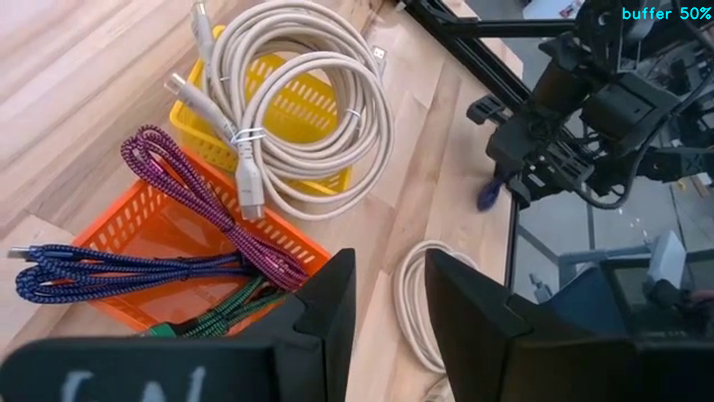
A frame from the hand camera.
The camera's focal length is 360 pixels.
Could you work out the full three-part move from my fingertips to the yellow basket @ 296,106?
You'd move 3.0 inches to the left, 0.9 inches up and 11.4 inches forward.
